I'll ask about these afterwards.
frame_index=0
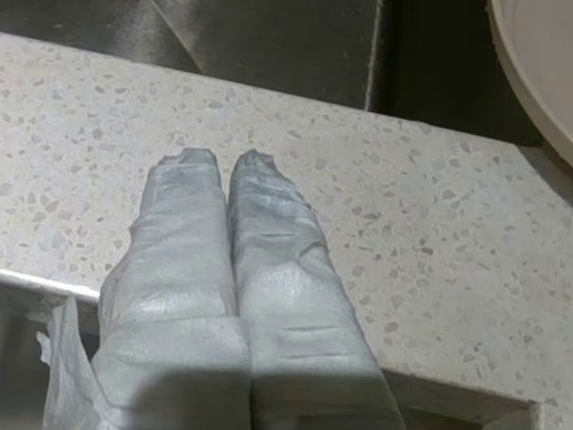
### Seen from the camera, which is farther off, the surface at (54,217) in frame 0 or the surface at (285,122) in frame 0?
The surface at (285,122) in frame 0

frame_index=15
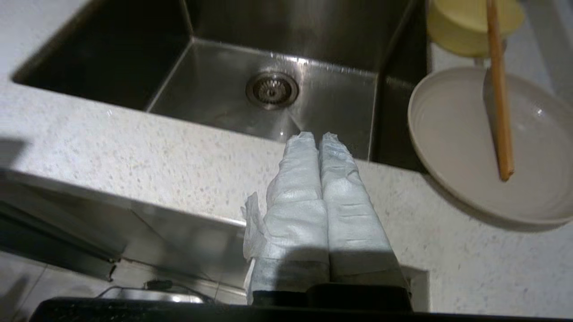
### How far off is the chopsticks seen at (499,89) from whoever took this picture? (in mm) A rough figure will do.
318 mm

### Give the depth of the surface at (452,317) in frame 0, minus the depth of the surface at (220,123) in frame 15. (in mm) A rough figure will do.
-348 mm

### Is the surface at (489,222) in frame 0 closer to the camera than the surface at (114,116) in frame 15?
Yep

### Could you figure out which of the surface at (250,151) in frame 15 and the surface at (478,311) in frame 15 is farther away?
The surface at (250,151) in frame 15

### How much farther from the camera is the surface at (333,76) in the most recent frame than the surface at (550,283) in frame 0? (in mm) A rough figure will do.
415 mm

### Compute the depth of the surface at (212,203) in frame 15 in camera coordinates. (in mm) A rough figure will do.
265 mm

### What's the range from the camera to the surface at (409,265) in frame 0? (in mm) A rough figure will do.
251 mm

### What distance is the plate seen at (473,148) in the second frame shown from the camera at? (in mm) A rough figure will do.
301 mm

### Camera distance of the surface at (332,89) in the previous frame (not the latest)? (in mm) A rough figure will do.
566 mm

